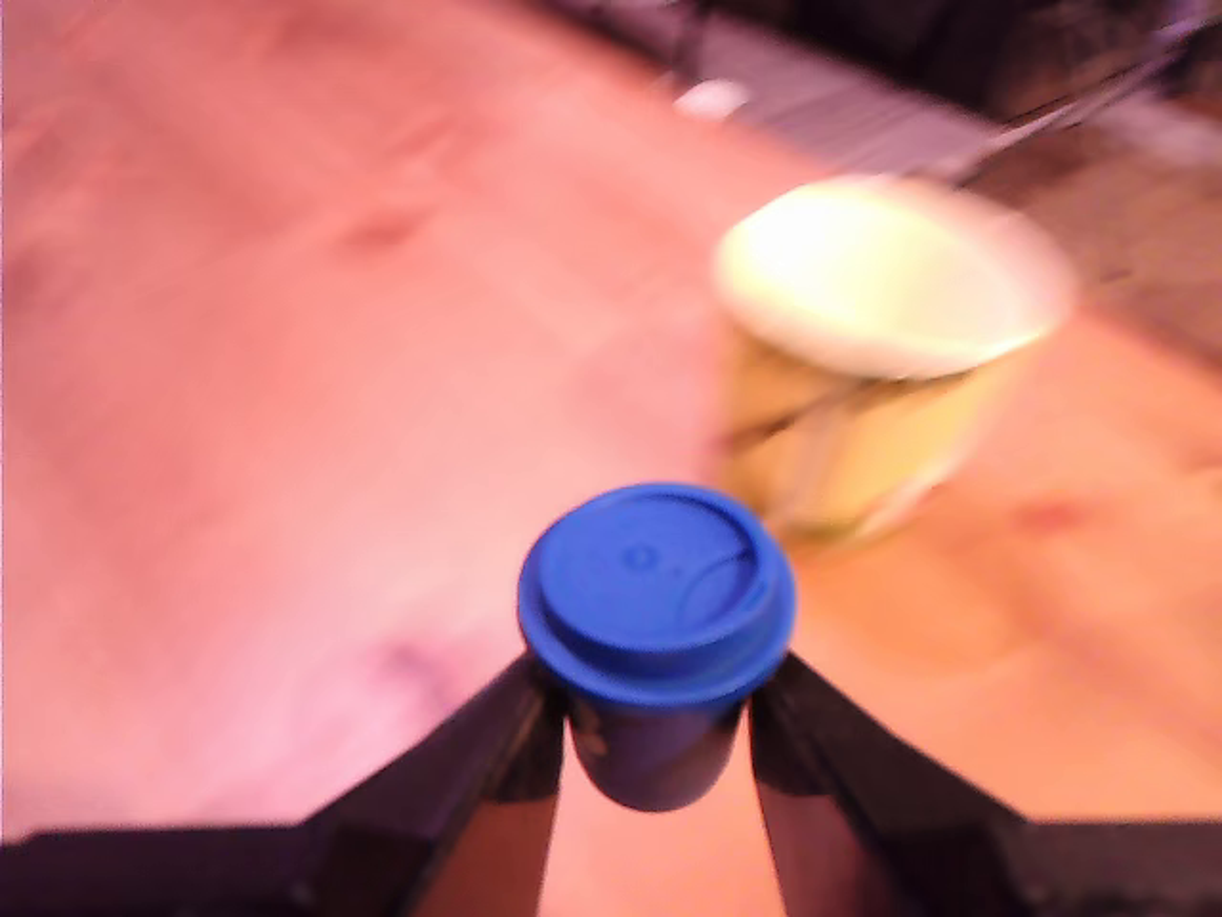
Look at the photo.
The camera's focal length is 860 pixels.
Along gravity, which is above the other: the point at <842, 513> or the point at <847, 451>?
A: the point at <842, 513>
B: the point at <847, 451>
B: the point at <847, 451>
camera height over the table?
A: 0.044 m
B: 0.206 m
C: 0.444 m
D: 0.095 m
B: 0.206 m
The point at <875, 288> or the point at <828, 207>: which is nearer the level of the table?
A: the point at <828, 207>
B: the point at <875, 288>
B: the point at <875, 288>
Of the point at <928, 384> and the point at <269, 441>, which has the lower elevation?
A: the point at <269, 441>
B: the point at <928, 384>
A: the point at <269, 441>
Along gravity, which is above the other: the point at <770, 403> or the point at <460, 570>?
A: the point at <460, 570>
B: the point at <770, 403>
B: the point at <770, 403>
